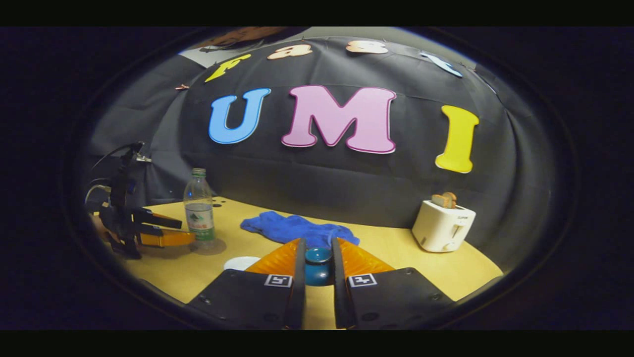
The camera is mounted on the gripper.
Pixel (272, 94) is how far from pixel (431, 198), in inches? Tell me briefly.
About 30.0 in.

How far back from the lens is pixel (383, 175), in inches? Answer in a sentence.
It's roughly 18.2 in from the lens.

From the camera's point of view, how much farther is pixel (226, 122) than pixel (272, 94), in inches? Tell me briefly.
by 2.7 in

What's the camera depth reading for pixel (432, 231), in inches? Answer in a sentence.
Its depth is about 12.1 in.

Taking depth into account, what's the distance between pixel (322, 188) and pixel (340, 231), in inches? Tell me briefly.
~7.2 in

